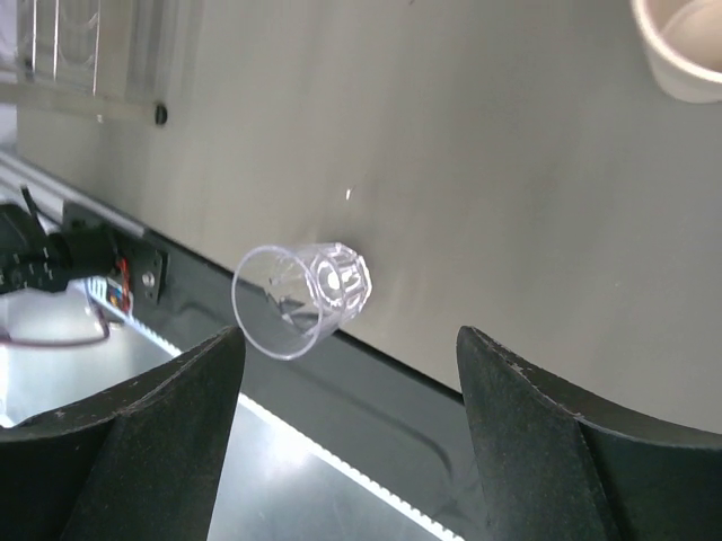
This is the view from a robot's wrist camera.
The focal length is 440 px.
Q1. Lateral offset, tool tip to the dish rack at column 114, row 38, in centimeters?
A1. left 21.7 centimeters

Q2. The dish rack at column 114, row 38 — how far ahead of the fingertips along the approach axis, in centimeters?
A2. approximately 33.5 centimeters

